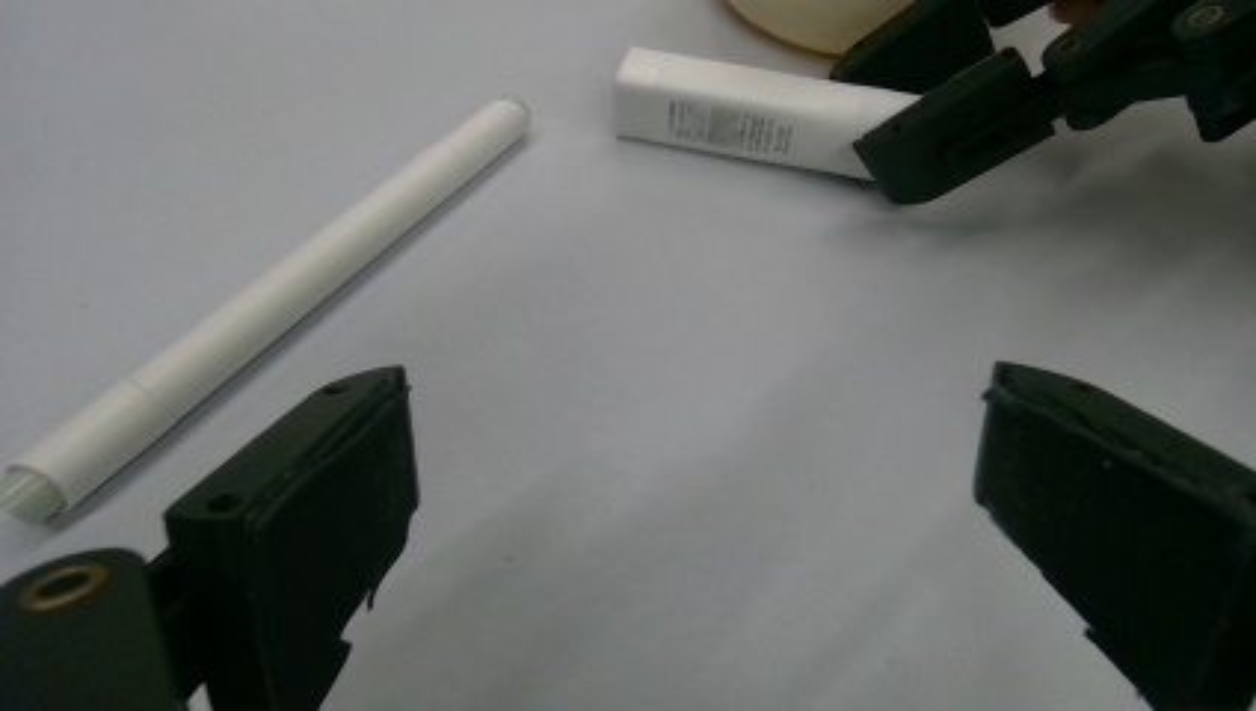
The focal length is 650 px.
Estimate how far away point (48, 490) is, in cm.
11.7
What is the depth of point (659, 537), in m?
0.128
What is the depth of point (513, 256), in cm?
16.7
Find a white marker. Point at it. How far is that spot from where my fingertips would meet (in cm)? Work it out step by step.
Where the fingertips would meet: pixel (683, 398), depth ≈ 11.4 cm
White marker: pixel (279, 297), depth ≈ 14.4 cm
Ahead = object depth − fingertip depth = 14.4 − 11.4 = 3.0 cm
Right of the fingertips ≈ -8.8 cm
Down from the fingertips ≈ -2.1 cm
Total distance = √(ahead² + right² + down²) = √(3.0² + (-8.8)² + (-2.1)²) = 9.5 cm
